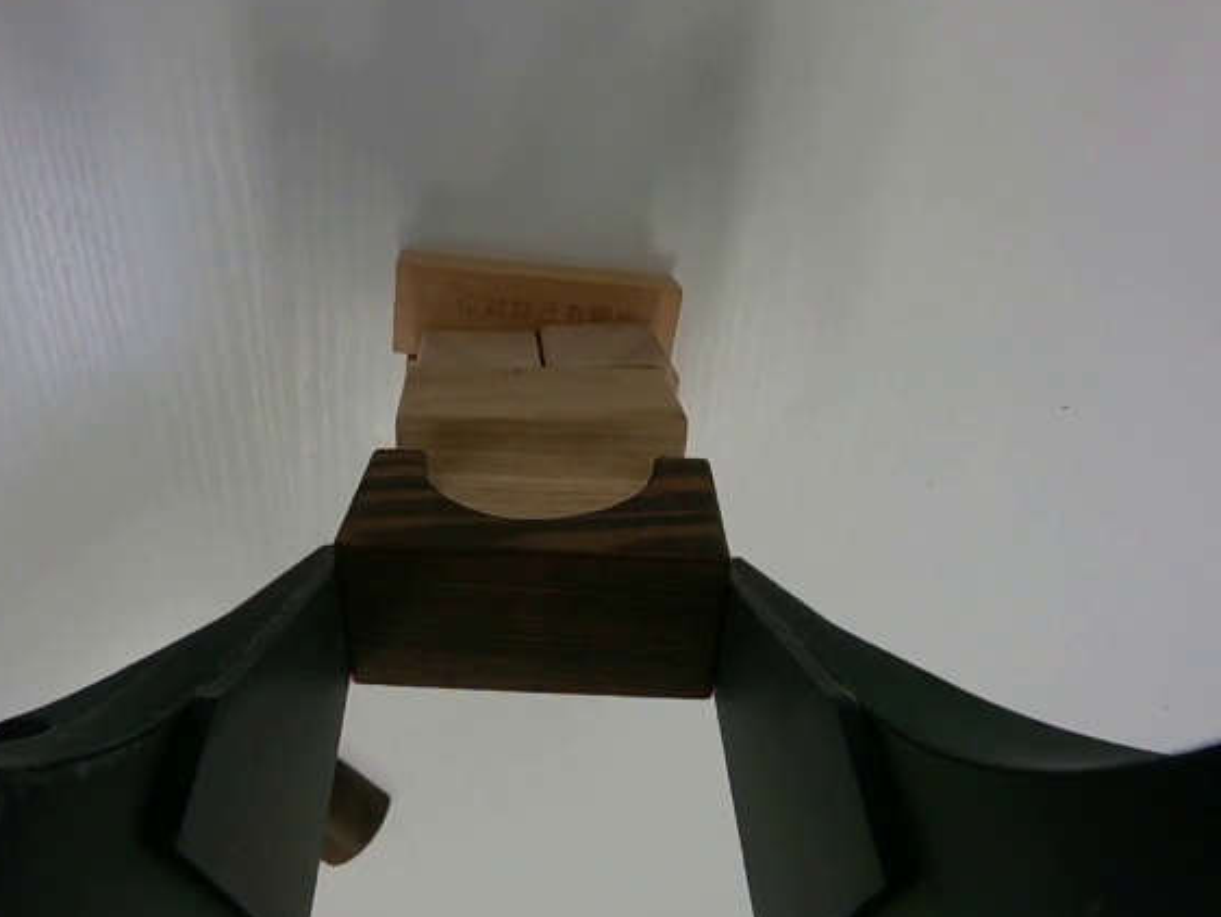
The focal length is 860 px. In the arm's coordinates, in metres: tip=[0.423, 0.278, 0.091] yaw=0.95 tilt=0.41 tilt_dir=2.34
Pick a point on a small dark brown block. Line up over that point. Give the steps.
Small dark brown block: at (600, 603)
Spot straight below the gripper: (525, 575)
Gap right in the picture ≈ 0.011 m
Gap up in the picture ≈ 0.008 m, ignoring height (the point only appears below the landing spot because of the viewpoint)
Picture right, in the arm's axes = (cos(yaw), sin(yaw)) = (cos(0.95), sin(0.95)) = (0.582, 0.813)
Picture up, in the arm's axes = (-sin(yaw), cos(yaw)) = (-0.813, 0.582)
Move = gap right * picture right + gap up * picture up = 0.011 * (0.582, 0.813) + 0.008 * (-0.813, 0.582) = (0.000, 0.014) m
Goal = tip + move = (0.423, 0.278) + (0.000, 0.014) = (0.423, 0.292) m
Length of the move = sqrt(0.000^2 + 0.014^2) = 0.014 m
Already lined up (within 0.02 m)? 0.014 < 0.02, so yes
